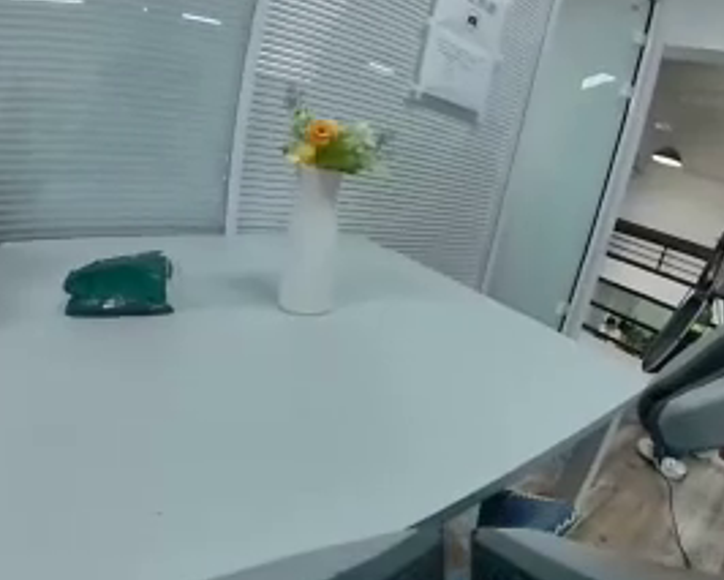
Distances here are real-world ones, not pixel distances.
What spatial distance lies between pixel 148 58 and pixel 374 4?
2.147ft

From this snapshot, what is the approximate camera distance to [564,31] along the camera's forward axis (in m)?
1.596

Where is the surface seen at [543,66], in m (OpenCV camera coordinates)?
(0.731, -0.988, 1.543)

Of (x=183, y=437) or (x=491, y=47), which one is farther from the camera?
(x=491, y=47)

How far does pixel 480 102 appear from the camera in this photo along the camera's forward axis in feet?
4.802

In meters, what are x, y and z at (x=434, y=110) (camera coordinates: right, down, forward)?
(0.234, -0.640, 1.381)

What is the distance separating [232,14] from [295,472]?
43.41 inches

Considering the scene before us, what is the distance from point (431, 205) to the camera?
1.535 meters

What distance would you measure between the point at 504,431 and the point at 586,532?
1.109 metres

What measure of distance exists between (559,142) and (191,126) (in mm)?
1656

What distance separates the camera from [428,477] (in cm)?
35.5

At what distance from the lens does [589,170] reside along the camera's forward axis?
2.065 meters

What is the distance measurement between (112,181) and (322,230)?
26.31 inches

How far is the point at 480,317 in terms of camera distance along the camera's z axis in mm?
797

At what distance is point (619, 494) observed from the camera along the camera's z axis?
1.281 metres

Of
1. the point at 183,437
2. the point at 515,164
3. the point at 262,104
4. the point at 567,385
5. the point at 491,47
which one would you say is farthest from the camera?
the point at 515,164

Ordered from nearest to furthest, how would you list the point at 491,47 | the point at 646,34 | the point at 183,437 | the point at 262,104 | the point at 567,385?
the point at 183,437, the point at 567,385, the point at 262,104, the point at 491,47, the point at 646,34

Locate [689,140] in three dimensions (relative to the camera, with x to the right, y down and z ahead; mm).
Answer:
(2676, -1364, 2663)

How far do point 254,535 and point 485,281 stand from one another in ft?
5.653

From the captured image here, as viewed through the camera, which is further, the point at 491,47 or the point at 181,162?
the point at 491,47

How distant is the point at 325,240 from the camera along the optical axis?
0.670 m

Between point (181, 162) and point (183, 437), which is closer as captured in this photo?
point (183, 437)

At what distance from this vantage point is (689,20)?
1.756 metres
